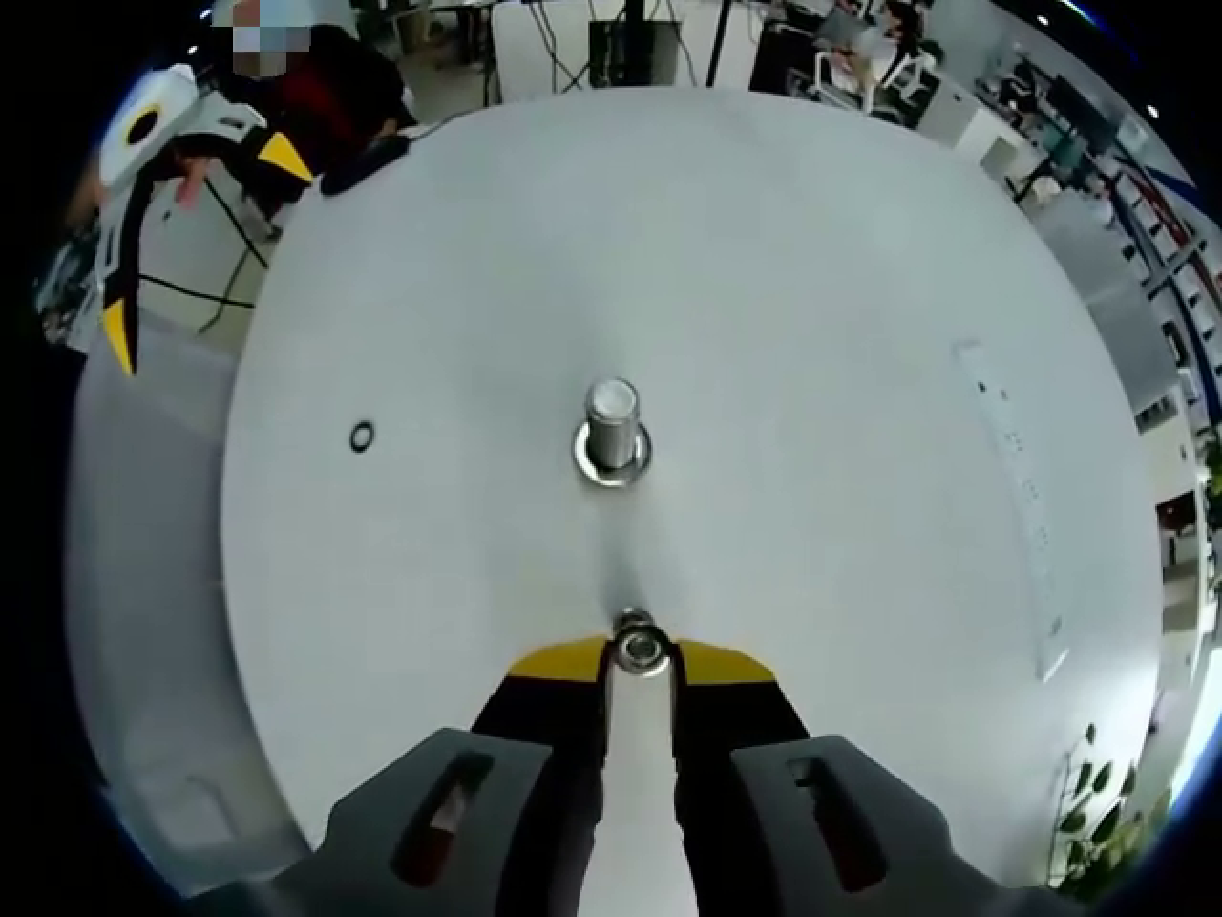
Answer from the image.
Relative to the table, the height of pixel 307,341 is 0.00 m.
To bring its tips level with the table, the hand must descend 0.05 m.
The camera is 0.19 m above the table.
